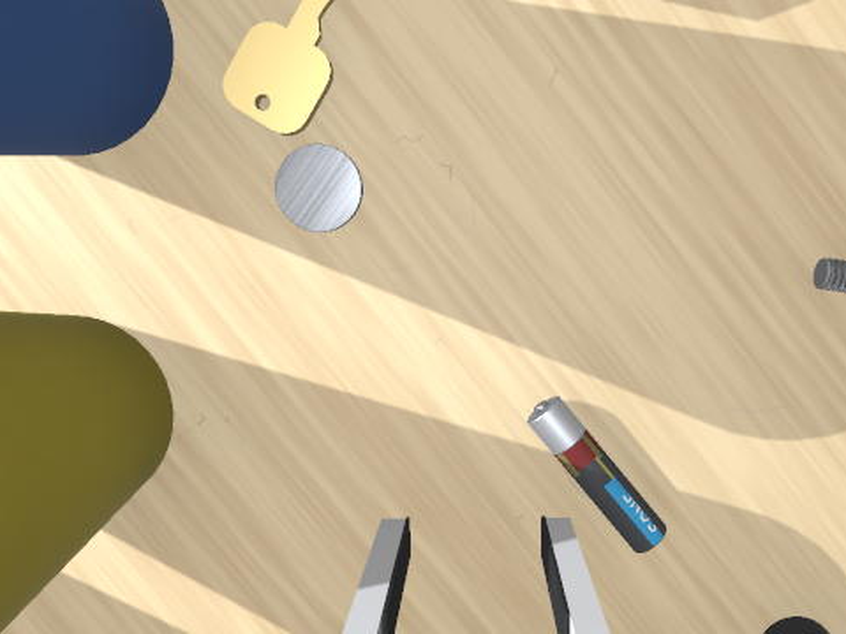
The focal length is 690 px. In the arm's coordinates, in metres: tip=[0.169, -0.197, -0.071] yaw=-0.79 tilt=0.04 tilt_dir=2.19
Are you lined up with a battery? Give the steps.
Battery: pixel (596, 474)
Spot straight below the gripper: (479, 494)
Gap right in the image ~ 0.030 m
Gap up in the image ~ 0.010 m
Image right, in the arm's axes = (cos(yaw), sin(yaw)) = (cos(-0.79), sin(-0.79)) = (0.704, -0.710)
Image up, in the arm's axes = (-sin(yaw), cos(yaw)) = (0.710, 0.704)
Move = gap right * image right + gap up * image up = 0.030 * (0.704, -0.710) + 0.010 * (0.710, 0.704) = (0.028, -0.014) m
Target = tip + move = (0.169, -0.197) + (0.028, -0.014) = (0.197, -0.211) m
Length of the move = sqrt(0.028**2 + (-0.014)**2) = 0.031 m
Lined up (within 0.02 m)? 0.031 >= 0.02, so no
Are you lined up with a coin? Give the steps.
Coin: pixel (318, 187)
Spot straight below the gripper: (479, 494)
Gap right in the image ~ -0.041 m
Gap up in the image ~ 0.081 m
Image right, in the arm's axes = (cos(yaw), sin(yaw)) = (cos(-0.79), sin(-0.79)) = (0.704, -0.710)
Image up, in the arm's axes = (-sin(yaw), cos(yaw)) = (0.710, 0.704)
Move = gap right * image right + gap up * image up = -0.041 * (0.704, -0.710) + 0.081 * (0.710, 0.704) = (0.029, 0.086) m
Target = tip + move = (0.169, -0.197) + (0.029, 0.086) = (0.198, -0.111) m
Length of the move = sqrt(0.029**2 + 0.086**2) = 0.091 m
Lined up (within 0.02 m)? 0.091 >= 0.02, so no
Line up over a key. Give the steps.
Key: pixel (282, 71)
Spot straight below the gripper: (479, 494)
Gap right in the image ~ -0.048 m
Gap up in the image ~ 0.109 m
Image right, in the arm's axes = (cos(yaw), sin(yaw)) = (cos(-0.79), sin(-0.79)) = (0.704, -0.710)
Image up, in the arm's axes = (-sin(yaw), cos(yaw)) = (0.710, 0.704)
Move = gap right * image right + gap up * image up = -0.048 * (0.704, -0.710) + 0.109 * (0.710, 0.704) = (0.044, 0.111) m
Target = tip + move = (0.169, -0.197) + (0.044, 0.111) = (0.213, -0.086) m
Length of the move = sqrt(0.044**2 + 0.111**2) = 0.119 m
Already lined up (within 0.02 m)? 0.119 >= 0.02, so no
